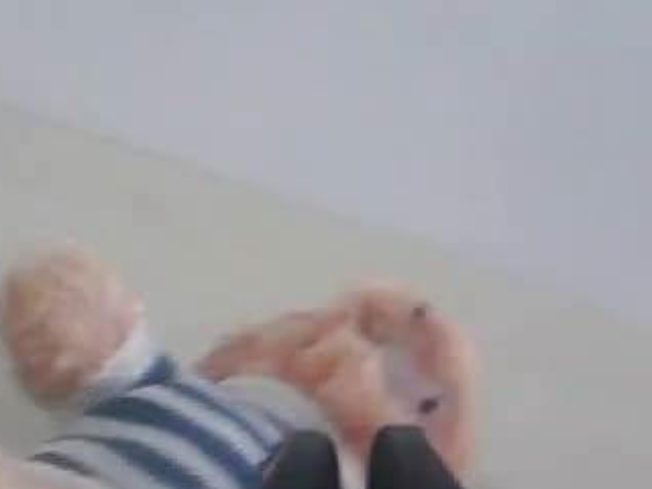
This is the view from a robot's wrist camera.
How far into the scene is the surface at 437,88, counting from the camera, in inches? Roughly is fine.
roughly 26 inches
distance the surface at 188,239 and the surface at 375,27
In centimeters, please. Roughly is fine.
roughly 18 centimeters
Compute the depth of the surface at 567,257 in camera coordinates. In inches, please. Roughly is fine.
roughly 28 inches
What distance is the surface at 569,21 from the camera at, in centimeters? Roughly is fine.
roughly 63 centimeters
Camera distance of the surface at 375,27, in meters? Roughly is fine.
roughly 0.64 meters
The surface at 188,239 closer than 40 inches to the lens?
yes
